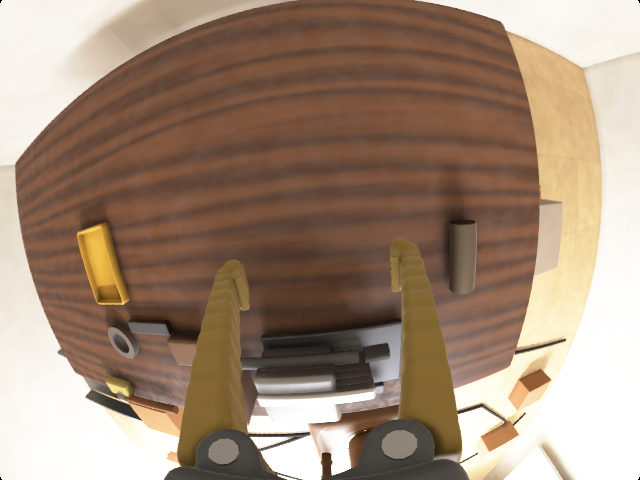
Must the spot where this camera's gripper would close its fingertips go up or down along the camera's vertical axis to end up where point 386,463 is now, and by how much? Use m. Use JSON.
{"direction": "down", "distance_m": 0.024}

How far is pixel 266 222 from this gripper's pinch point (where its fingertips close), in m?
0.171

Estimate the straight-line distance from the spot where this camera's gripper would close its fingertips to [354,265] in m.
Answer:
0.166

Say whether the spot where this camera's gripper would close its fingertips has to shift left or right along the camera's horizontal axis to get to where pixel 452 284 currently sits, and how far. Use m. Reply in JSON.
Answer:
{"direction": "right", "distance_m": 0.230}

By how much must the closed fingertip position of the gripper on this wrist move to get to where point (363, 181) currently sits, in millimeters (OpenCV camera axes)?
(69, -118, 125)

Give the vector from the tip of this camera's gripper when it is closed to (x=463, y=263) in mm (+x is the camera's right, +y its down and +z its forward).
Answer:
(235, 10, 108)

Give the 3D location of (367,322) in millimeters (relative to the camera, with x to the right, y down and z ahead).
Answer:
(86, 149, 411)

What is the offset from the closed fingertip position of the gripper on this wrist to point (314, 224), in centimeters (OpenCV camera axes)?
(-0.6, -5.2, 14.0)

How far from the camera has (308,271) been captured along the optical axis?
389 mm

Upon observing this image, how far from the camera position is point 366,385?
12.57 inches

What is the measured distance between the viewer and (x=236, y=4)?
29.97 inches

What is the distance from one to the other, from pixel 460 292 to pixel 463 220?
12.2 cm

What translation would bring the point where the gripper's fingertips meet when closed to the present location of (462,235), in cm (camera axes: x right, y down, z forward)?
(22.6, -3.5, 9.9)

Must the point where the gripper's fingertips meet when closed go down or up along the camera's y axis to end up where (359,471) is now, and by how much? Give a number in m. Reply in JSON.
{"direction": "down", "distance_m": 0.025}

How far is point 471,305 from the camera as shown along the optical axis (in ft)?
1.334

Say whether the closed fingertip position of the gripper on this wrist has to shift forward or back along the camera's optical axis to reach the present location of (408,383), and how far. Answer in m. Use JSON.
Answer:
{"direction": "back", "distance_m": 0.166}

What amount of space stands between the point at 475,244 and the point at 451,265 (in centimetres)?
5.6

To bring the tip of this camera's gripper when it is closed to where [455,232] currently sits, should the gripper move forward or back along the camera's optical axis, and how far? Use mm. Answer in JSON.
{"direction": "forward", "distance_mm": 108}

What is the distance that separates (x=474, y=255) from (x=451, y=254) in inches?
1.59

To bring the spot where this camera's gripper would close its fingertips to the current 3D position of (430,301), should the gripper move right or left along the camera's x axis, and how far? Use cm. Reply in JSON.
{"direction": "right", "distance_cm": 6.0}
